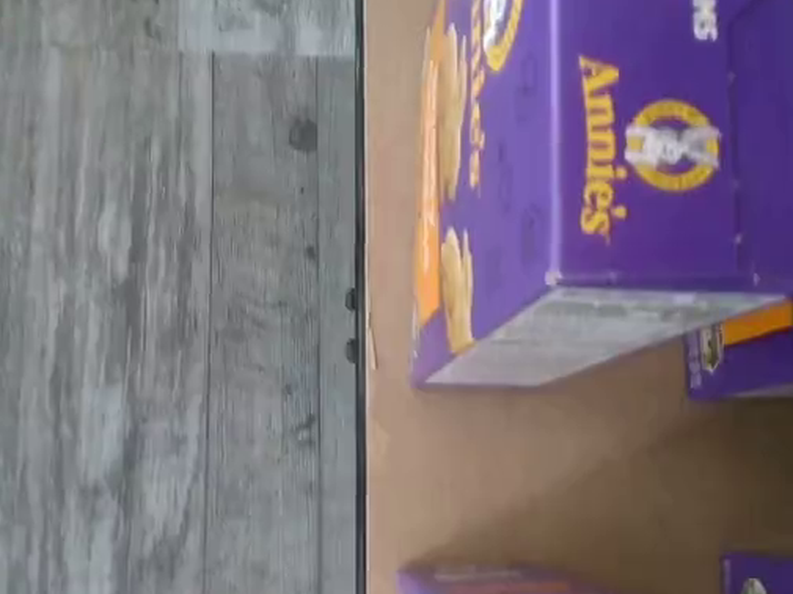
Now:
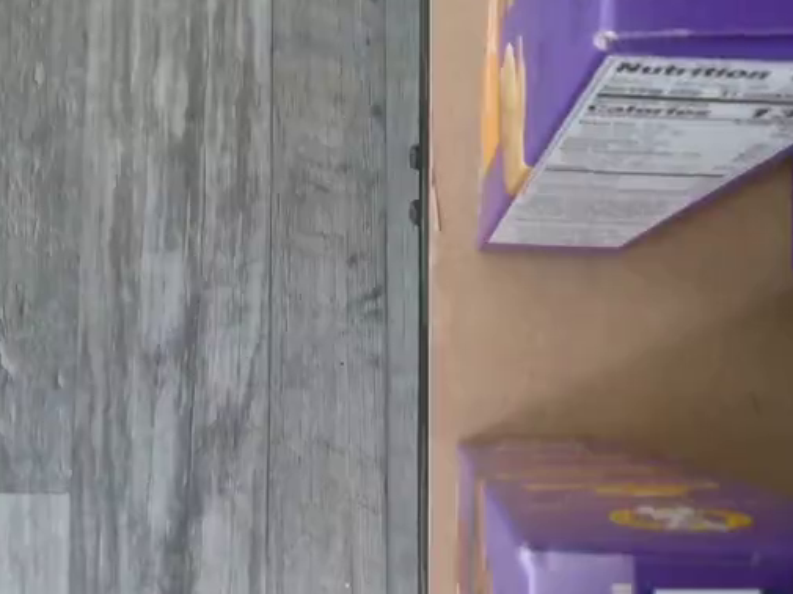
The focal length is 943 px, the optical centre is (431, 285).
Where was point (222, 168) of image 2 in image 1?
[162, 306]
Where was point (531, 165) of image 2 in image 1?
[478, 339]
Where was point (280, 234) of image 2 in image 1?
[218, 368]
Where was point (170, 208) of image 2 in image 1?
[111, 345]
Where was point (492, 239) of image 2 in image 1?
[428, 380]
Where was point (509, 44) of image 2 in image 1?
[452, 229]
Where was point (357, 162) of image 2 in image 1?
[291, 299]
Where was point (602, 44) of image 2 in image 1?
[552, 282]
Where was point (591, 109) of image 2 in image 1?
[535, 312]
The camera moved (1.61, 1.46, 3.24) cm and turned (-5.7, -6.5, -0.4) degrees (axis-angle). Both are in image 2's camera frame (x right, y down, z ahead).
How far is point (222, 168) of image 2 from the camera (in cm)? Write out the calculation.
In image 1: (162, 306)
Lens distortion: small
With the camera's turn undone = (162, 306) rotated by (5.7, 6.5, 0.4) degrees = (274, 211)
Shift in x = 274 - 222 = 52 px
Pixels from centre = 274 - 431 = -157 px
Depth = (focal length × move right - pixels from centre × move ahead) / shift = (943 × 1.61 - (-157) × 3.24) / 52 = (1518.23 - (-508.68)) / 52 = 2026.91 / 52 = 39.0 cm
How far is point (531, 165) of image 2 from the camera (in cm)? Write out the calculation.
In image 1: (478, 339)
Lens distortion: small
With the camera's turn undone = (478, 339) rotated by (5.7, 6.5, 0.4) degrees = (586, 246)
Shift in y = 246 - 165 = 81 px
Pixels from centre = 246 - 285 = -39 px
Depth = (focal length × move down - pixels from centre × move ahead) / shift = (943 × 1.46 - (-39) × 3.24) / 81 = (1376.78 - (-126.36)) / 81 = 1503.14 / 81 = 18.6 cm
